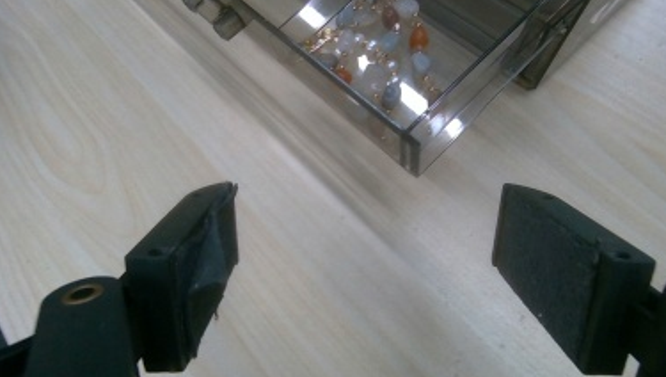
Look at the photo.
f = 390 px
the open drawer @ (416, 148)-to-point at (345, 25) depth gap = 0.039 m
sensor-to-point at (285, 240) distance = 0.166 m
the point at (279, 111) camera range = 0.192 m
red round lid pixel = red round lid not found
